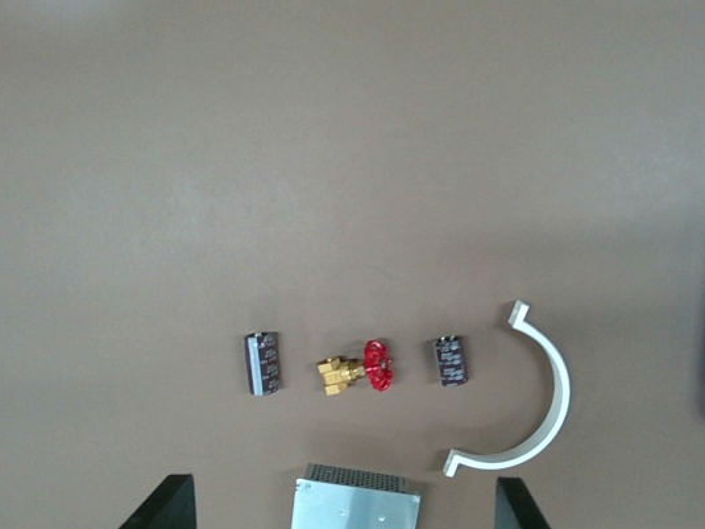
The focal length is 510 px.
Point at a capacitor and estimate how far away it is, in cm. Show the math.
Pixel: (260, 344)
Edges: (260, 331), (264, 394)
Apparent size = √((264 − 260)² + (394 − 331)²) = 63 px
Physical size ≈ 6.5 cm
Depth = focal length × physical size ÷ apparent size = 510 × 6.5 ÷ 63 = 52.6 cm
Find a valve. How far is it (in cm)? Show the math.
Pixel: (339, 371)
Edges: (324, 386), (391, 360)
Apparent size = √((391 − 324)² + (386 − 360)²) = 72 px
Physical size ≈ 7.4 cm
Depth = focal length × physical size ÷ apparent size = 510 × 7.4 ÷ 72 = 52.4 cm
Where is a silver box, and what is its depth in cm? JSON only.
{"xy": [353, 523], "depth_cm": 53.5}
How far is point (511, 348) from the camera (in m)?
0.542
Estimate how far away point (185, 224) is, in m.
0.529
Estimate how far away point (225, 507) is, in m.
0.576
